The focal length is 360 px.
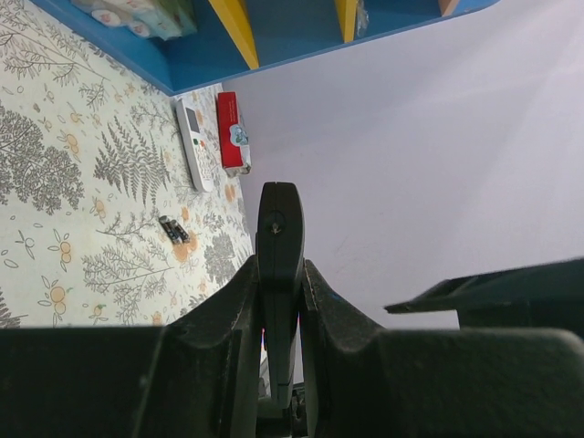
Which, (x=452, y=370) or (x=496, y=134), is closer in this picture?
(x=452, y=370)

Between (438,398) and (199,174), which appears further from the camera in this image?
(199,174)

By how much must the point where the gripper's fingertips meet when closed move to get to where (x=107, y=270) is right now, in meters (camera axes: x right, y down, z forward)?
(-0.154, 0.024, 0.162)

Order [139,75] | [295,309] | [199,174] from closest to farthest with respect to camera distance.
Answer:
[295,309] < [139,75] < [199,174]

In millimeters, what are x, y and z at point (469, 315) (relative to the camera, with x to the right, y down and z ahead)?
(133, 67, 257)

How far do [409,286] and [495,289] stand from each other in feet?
2.050

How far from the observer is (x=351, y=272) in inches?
32.97

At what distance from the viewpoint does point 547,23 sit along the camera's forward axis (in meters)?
0.793

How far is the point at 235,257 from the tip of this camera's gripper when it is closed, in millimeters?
548

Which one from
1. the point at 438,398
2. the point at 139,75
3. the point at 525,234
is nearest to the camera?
the point at 438,398

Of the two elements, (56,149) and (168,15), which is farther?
(168,15)

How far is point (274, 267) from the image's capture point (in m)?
0.099

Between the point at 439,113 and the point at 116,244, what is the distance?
0.763 meters

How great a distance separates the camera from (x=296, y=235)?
0.101 m

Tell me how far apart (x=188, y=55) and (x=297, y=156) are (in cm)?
41.1

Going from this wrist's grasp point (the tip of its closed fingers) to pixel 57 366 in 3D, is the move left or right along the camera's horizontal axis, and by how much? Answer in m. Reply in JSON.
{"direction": "left", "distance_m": 0.019}

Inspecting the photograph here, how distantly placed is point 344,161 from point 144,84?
0.515 m

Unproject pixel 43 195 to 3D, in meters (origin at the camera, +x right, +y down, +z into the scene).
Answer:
(-0.177, -0.020, 0.260)

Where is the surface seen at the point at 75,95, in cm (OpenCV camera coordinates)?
(-18.8, -11.4, 31.8)

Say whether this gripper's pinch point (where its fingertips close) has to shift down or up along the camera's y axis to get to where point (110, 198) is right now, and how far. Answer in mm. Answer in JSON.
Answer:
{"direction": "up", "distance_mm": 41}

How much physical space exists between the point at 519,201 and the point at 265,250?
2.814 ft

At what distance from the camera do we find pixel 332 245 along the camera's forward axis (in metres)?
0.849

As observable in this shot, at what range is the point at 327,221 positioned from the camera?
85.5 cm

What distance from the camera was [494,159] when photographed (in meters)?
0.794

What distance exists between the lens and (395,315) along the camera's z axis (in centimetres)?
81.3

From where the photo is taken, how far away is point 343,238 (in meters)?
0.846

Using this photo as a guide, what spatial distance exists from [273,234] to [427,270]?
784mm
